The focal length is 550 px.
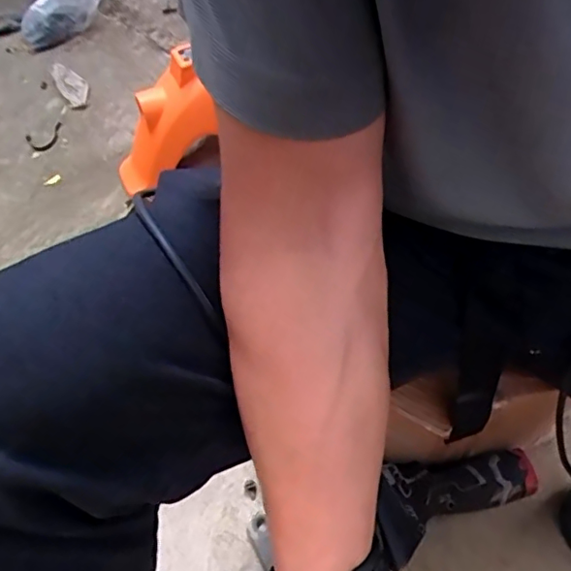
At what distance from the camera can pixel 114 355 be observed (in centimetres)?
25.0

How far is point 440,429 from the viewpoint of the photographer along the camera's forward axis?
478mm

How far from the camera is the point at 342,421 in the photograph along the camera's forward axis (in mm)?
272

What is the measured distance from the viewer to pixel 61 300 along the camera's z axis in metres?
0.246

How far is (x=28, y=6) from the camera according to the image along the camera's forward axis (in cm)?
135.5

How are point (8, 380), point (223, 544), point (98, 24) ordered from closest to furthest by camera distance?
point (8, 380) → point (223, 544) → point (98, 24)

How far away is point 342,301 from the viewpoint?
0.885 feet

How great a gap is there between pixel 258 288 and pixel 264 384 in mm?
47

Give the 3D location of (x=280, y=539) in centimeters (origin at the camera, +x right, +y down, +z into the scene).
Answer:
(-0.3, 13.4, 28.7)

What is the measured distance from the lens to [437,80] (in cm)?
22.7

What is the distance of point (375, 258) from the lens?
0.281 metres

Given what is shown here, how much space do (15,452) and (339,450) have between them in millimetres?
147

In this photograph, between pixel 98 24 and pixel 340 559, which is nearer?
pixel 340 559

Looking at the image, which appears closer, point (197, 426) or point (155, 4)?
point (197, 426)

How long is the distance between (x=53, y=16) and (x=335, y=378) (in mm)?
1351

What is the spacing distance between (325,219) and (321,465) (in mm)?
121

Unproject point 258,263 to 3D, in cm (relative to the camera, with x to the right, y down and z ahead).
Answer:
(-1.2, -1.0, 25.5)

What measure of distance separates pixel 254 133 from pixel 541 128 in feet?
0.400

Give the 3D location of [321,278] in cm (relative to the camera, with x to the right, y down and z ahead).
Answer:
(1.7, -0.3, 26.4)

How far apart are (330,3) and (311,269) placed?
0.366 feet

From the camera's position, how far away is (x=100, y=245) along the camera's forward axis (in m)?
0.287

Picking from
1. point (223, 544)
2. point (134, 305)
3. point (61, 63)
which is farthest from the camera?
point (61, 63)

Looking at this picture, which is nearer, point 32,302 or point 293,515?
point 32,302
